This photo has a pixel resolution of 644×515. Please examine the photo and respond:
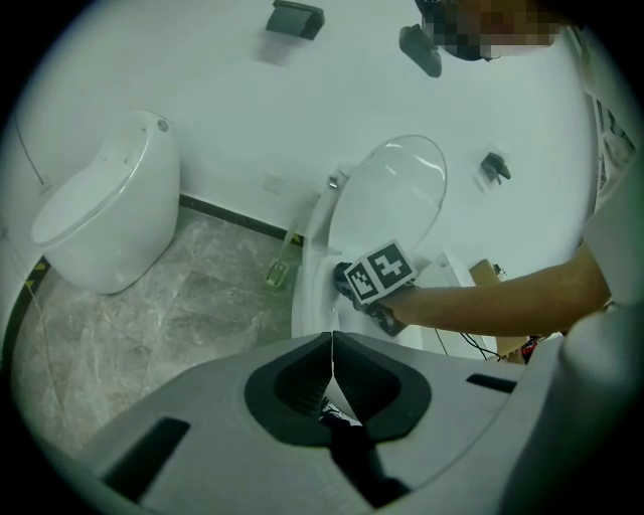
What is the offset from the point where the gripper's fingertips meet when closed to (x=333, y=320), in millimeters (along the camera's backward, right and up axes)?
(-233, 6, -94)

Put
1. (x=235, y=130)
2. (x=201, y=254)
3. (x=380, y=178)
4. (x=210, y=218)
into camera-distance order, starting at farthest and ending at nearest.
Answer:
1. (x=210, y=218)
2. (x=201, y=254)
3. (x=235, y=130)
4. (x=380, y=178)

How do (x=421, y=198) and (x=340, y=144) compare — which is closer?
(x=421, y=198)

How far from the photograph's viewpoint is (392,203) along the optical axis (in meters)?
0.437

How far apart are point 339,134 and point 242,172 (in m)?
0.507

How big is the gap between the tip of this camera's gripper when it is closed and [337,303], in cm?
27.4

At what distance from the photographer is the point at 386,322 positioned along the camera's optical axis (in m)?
0.259

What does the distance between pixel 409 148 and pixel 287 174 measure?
0.548 metres

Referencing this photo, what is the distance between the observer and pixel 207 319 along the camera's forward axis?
514 mm

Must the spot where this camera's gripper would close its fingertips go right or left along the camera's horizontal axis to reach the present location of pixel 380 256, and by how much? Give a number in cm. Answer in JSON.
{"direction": "right", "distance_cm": 6.8}

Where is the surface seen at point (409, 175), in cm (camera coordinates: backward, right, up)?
(-38.4, 23.8, 24.1)

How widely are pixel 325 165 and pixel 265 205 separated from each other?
1.305 ft

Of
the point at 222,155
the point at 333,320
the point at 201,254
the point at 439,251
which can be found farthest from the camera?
the point at 439,251

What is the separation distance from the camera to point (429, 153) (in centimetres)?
34.1

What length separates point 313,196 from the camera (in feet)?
2.484

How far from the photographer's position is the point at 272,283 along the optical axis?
705mm

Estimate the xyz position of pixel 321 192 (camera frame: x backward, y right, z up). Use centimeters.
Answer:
(-74.1, -3.1, 33.3)

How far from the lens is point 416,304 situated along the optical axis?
203 millimetres

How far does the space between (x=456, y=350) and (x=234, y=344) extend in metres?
1.082

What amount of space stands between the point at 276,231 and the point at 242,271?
325mm

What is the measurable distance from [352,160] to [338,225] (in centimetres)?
38.7

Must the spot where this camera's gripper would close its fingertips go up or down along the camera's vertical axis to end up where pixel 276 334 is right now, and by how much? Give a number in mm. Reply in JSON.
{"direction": "down", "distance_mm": 284}

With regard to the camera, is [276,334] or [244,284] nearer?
[276,334]

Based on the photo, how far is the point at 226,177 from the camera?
2.192 ft

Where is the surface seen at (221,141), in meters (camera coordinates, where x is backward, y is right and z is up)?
(-0.531, -0.502, 0.555)

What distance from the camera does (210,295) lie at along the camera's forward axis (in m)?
0.579

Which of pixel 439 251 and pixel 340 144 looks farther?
pixel 439 251
